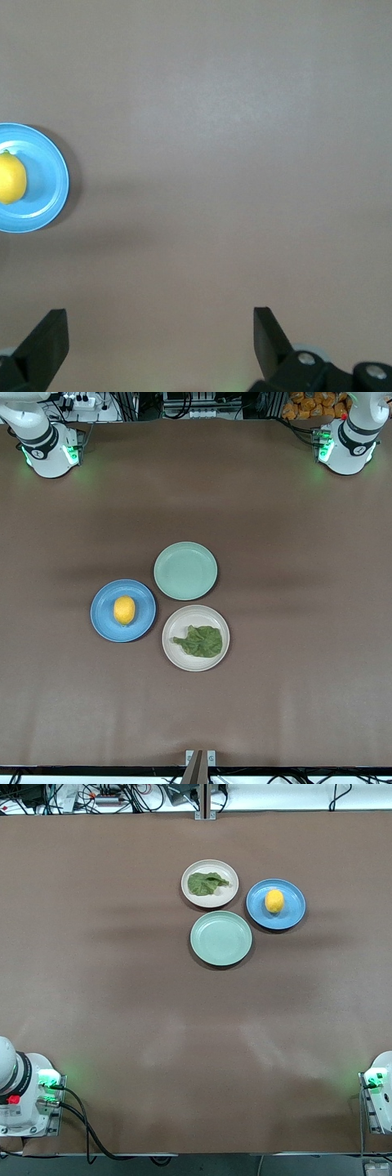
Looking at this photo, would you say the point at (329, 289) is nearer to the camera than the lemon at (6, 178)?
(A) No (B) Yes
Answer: (A) No
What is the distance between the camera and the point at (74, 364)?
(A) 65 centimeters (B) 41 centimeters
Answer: (A) 65 centimeters
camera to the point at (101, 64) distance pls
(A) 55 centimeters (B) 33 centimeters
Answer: (A) 55 centimeters
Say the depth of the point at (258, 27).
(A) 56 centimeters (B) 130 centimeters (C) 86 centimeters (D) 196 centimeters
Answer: (A) 56 centimeters
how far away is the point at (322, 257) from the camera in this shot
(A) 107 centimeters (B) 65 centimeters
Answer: (B) 65 centimeters
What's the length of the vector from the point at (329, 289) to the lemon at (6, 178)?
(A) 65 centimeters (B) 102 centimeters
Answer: (A) 65 centimeters
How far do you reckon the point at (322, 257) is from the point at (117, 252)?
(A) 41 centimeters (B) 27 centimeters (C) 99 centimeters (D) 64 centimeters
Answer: (A) 41 centimeters
